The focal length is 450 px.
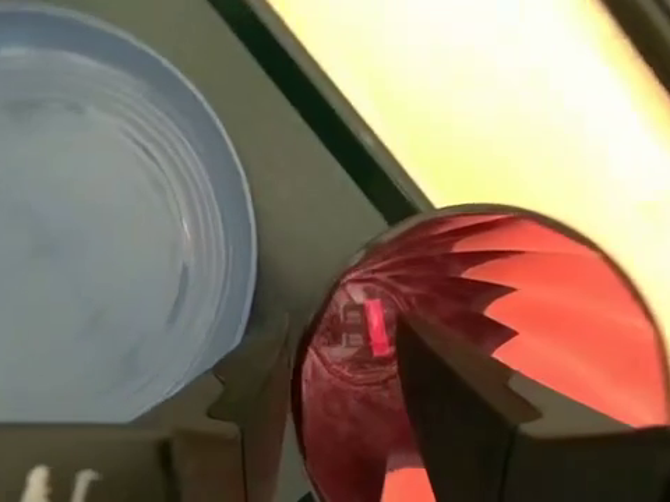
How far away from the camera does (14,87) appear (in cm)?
22.2

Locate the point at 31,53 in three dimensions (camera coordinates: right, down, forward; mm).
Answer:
(-156, -102, 219)

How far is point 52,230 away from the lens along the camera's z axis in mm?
223

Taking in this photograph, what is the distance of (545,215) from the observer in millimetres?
261

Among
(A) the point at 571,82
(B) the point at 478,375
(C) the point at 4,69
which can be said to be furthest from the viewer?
(A) the point at 571,82

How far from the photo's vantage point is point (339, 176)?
250 millimetres

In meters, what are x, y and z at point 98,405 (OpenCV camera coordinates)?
(-0.122, 0.079, 0.221)

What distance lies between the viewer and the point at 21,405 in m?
0.21

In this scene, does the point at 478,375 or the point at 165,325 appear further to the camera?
the point at 165,325

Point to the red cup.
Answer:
(505,335)

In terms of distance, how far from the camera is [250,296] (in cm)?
22.3

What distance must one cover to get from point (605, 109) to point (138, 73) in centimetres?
26.1

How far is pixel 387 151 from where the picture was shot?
0.24m

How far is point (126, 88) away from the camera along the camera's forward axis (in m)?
0.23

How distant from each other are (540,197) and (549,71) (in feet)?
0.24

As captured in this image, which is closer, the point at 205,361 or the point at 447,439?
the point at 447,439

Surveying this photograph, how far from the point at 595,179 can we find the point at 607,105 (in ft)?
0.15

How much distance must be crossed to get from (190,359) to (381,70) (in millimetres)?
189
